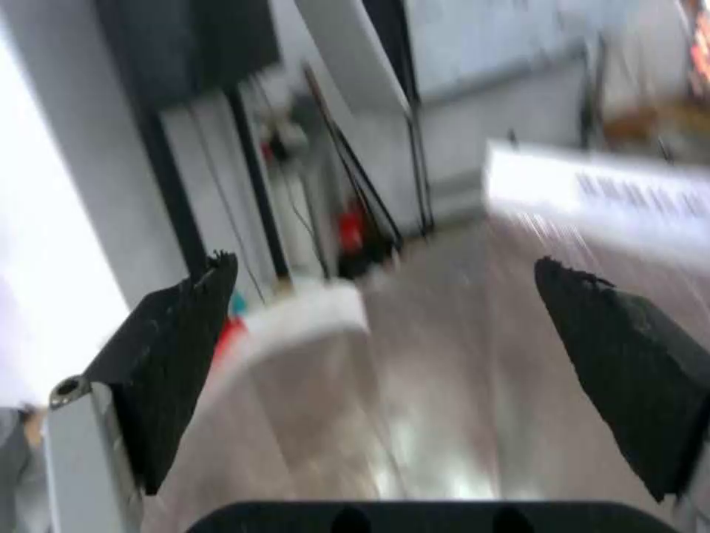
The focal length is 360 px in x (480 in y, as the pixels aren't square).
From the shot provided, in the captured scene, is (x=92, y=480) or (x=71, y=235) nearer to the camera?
(x=92, y=480)

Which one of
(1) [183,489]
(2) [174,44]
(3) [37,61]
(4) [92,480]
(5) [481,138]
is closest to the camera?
(4) [92,480]

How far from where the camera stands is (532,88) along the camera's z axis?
266.1 cm

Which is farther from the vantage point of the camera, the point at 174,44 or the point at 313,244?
the point at 313,244

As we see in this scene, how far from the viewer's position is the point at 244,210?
1.293 meters

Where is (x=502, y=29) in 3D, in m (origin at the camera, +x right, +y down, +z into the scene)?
(0.978, -1.195, 2.406)

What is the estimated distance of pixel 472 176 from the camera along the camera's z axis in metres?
2.904

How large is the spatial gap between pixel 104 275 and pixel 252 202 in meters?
0.696

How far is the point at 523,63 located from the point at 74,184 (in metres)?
2.636

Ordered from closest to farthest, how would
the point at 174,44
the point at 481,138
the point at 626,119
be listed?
the point at 174,44
the point at 626,119
the point at 481,138

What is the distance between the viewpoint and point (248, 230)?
131.6 centimetres

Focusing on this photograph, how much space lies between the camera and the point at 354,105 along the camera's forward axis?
1813mm

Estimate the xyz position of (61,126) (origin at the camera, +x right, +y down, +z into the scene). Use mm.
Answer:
(-532, -190, 643)

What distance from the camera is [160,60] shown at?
0.709m

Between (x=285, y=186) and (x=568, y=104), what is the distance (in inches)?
87.24

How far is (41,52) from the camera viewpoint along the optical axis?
621 millimetres

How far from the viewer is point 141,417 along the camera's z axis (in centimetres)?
7.1

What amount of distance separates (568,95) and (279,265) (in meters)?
2.428

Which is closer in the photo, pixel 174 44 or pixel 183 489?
pixel 183 489

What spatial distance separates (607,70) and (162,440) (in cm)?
193.3

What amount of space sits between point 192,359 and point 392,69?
4.857 feet

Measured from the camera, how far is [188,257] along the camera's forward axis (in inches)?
32.46

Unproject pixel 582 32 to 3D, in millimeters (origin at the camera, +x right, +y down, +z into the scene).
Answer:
(1512, -1179, 2398)
